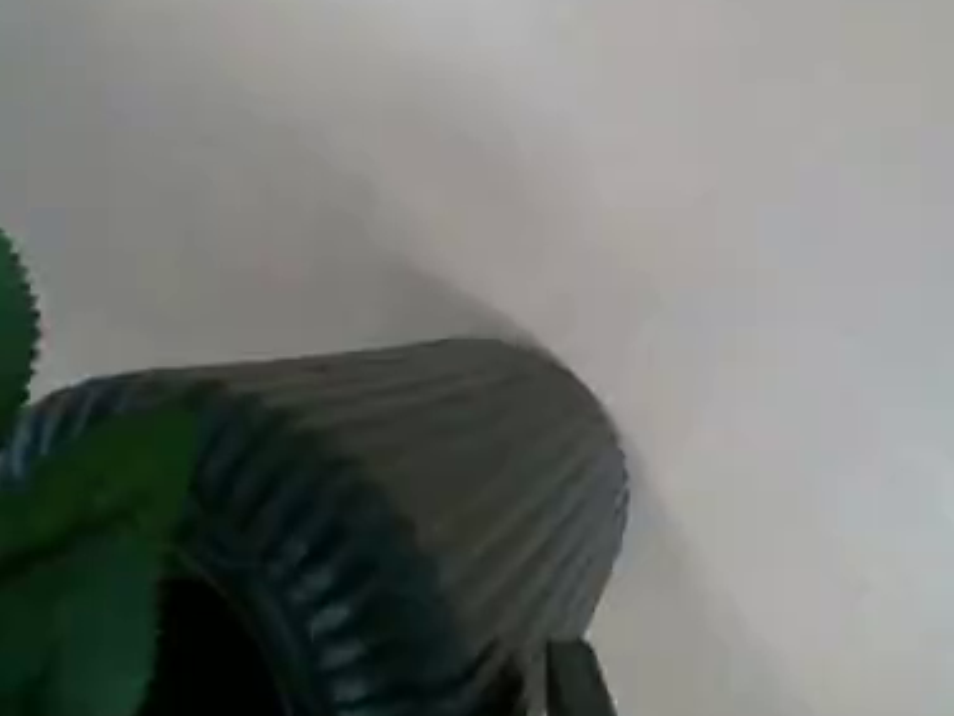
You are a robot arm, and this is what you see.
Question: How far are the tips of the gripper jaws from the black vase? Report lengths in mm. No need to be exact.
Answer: 30 millimeters

